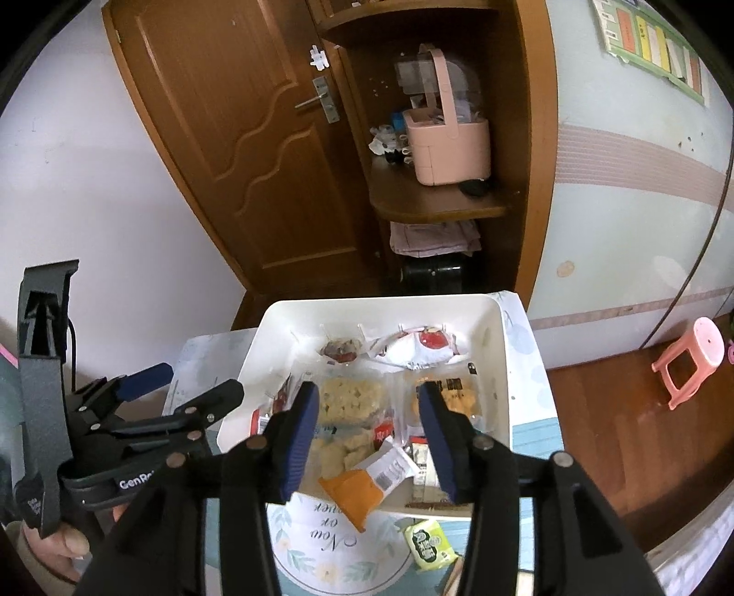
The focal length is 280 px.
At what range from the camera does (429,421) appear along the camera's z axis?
0.100m

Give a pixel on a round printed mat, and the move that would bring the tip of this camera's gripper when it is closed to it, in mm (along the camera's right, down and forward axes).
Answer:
[339, 545], offset (-34, 230, 114)

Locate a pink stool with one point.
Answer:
[688,361]

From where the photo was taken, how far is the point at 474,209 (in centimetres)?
49.5

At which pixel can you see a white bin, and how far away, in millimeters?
(497,366), 281 millimeters

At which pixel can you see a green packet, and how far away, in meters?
[429, 545], 0.213 meters

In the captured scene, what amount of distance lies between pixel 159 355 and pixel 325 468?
3.371 ft

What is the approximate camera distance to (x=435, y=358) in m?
0.302

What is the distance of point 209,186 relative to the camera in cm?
103.1

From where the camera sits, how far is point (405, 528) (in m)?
0.236

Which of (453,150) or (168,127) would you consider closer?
(453,150)

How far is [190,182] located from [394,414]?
1321 mm

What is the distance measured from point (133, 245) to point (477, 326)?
3.880ft

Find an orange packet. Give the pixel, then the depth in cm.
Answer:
[355,497], 18.1 cm

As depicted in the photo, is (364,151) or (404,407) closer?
(404,407)

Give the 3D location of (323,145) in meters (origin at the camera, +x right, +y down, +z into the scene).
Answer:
(-0.170, -0.645, 0.913)

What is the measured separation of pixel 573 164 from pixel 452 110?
0.822 feet

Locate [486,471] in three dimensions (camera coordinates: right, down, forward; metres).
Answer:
(0.032, 0.043, 0.063)

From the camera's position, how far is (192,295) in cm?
112.6

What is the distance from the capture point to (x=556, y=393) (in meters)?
0.869

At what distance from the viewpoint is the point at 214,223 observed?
1.192m

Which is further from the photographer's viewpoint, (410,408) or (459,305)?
(459,305)
